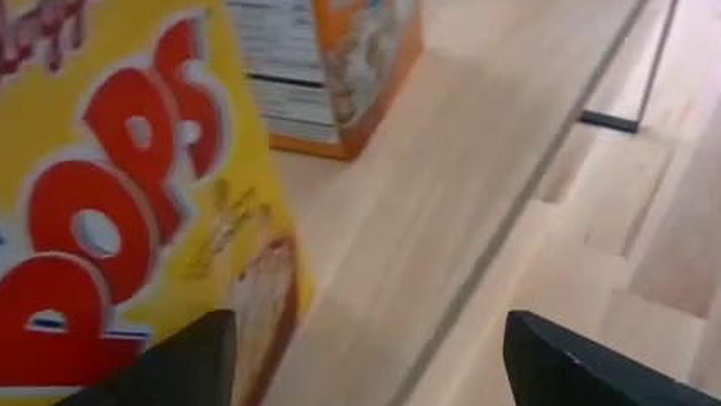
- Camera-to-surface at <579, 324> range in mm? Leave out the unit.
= 295
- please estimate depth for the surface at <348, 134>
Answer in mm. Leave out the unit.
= 179
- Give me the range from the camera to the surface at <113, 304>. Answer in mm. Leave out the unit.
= 81
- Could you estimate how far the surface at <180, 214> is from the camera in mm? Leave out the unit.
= 92
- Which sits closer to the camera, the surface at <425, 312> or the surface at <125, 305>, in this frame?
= surface at <125, 305>
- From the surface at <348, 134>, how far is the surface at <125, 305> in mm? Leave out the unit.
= 108
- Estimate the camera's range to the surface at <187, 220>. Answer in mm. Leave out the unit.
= 94
